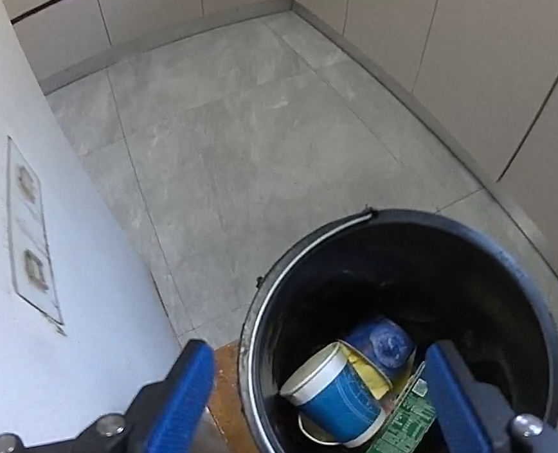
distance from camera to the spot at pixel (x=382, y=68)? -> Roughly 1.361m
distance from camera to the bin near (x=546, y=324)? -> Roughly 0.244m
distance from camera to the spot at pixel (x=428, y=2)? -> Roughly 0.976m
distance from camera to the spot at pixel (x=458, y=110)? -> Roughly 1.093m
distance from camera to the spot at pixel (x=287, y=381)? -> Roughly 0.335m
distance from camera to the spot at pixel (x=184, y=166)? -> Roughly 1.234m
